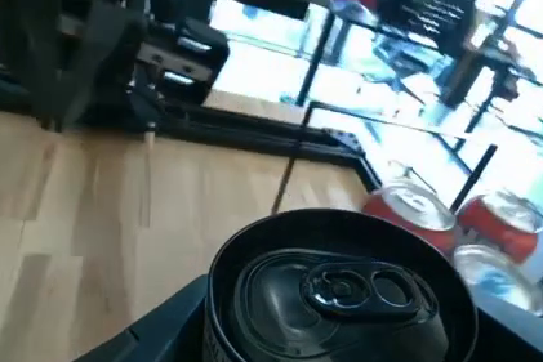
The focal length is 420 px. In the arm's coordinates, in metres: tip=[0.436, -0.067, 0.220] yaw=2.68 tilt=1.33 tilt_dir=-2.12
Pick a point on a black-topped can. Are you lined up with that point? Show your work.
Black-topped can: pixel (342, 323)
Going straight down, the gripper lands at: (338, 295)
Gap right in the picture ≈ -0.008 m
Gap up in the picture ≈ -0.025 m
Picture right, in the arm's axes = (cos(yaw), sin(yaw)) = (cos(2.68), sin(2.68)) = (-0.895, 0.445)
Picture up, in the arm's axes = (-sin(yaw), cos(yaw)) = (-0.445, -0.895)
Move = gap right × picture right + gap up × picture up = -0.008 × (-0.895, 0.445) + (-0.025) × (-0.445, -0.895) = (0.018, 0.019) m
Target = tip + move = (0.436, -0.067) + (0.018, 0.019) = (0.454, -0.048) m
Distance to move = √(0.018² + 0.019²) = 0.026 m
Lined up (within 0.02 m)? 0.026 ≥ 0.02, so no
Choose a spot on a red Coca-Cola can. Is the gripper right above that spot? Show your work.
Red Coca-Cola can: pixel (499, 222)
Going straight down, the gripper lands at: (338, 295)
Gap right in the picture ≈ 0.169 m
Gap up in the picture ≈ 0.181 m
Picture right, in the arm's axes = (cos(yaw), sin(yaw)) = (cos(2.68), sin(2.68)) = (-0.895, 0.445)
Picture up, in the arm's axes = (-sin(yaw), cos(yaw)) = (-0.445, -0.895)
Move = gap right × picture right + gap up × picture up = 0.169 × (-0.895, 0.445) + 0.181 × (-0.445, -0.895) = (-0.232, -0.087) m
Target = tip + move = (0.436, -0.067) + (-0.232, -0.087) = (0.204, -0.154) m
Distance to move = √((-0.232)² + (-0.087)²) = 0.248 m
Lined up (within 0.02 m)? 0.248 ≥ 0.02, so no
